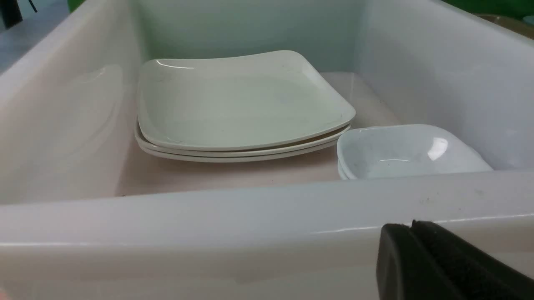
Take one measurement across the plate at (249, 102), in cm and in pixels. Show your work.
Real size ≈ 24.0 cm
Edge pixels: (138, 109), (340, 95)
Size in the image = √((340 − 138)² + (109 − 95)²) = 202 px
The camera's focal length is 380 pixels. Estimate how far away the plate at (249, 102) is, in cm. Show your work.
Depth = focal length × real size / size in the image = 380 × 24.0 / 202 = 45.1 cm
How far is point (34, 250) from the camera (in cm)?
13.5
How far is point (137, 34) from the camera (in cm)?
52.5
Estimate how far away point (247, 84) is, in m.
0.513
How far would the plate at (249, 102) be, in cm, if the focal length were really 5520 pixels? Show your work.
Depth = focal length × real size / size in the image = 5520 × 24.0 / 202 = 655.8 cm
